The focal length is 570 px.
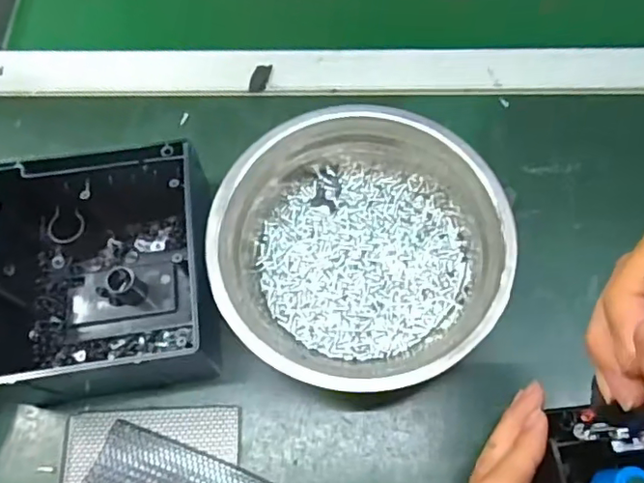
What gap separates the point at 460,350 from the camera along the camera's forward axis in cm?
29.8

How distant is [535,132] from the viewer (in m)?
0.412

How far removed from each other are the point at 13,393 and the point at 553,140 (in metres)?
0.392

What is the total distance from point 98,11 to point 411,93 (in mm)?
538

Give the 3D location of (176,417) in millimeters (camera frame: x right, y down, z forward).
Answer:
(-86, 104, 347)

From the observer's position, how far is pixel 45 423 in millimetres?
351

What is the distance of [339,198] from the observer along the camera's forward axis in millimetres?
380

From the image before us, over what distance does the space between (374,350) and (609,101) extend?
0.244 metres

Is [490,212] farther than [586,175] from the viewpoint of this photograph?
No

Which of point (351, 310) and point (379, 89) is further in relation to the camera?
point (379, 89)

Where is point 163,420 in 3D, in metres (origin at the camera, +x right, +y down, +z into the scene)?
(-0.093, 0.106, 0.346)

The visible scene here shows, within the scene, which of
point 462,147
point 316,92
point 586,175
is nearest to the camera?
point 462,147

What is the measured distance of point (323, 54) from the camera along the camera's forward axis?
1.451ft

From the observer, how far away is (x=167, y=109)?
439mm

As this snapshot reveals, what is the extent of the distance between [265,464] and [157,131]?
248 mm

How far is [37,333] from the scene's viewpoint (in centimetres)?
36.6

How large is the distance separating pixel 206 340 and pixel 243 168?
4.29 inches

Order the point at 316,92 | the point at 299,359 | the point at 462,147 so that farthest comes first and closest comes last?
the point at 316,92 → the point at 462,147 → the point at 299,359

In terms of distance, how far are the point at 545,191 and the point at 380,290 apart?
0.481 feet

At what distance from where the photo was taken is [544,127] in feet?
1.349

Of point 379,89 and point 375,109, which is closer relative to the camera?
point 375,109

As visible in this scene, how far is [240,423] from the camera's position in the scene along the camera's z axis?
34.3 centimetres

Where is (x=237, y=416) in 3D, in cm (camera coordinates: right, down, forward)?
(-5.0, 10.4, 34.6)
